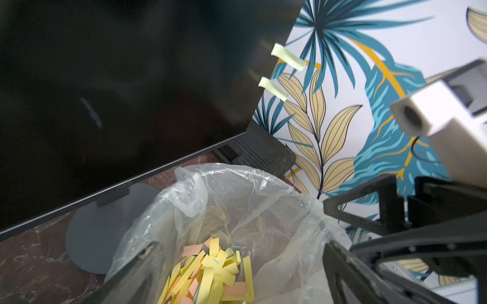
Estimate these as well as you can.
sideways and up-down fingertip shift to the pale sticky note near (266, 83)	Right: 5.2 centimeters and up: 4.2 centimeters.
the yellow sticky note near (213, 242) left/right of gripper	Left.
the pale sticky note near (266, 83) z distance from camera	37.7 centimeters.
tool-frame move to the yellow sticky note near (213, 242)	Left: 5.9 centimeters, down: 21.9 centimeters and forward: 16.6 centimeters.
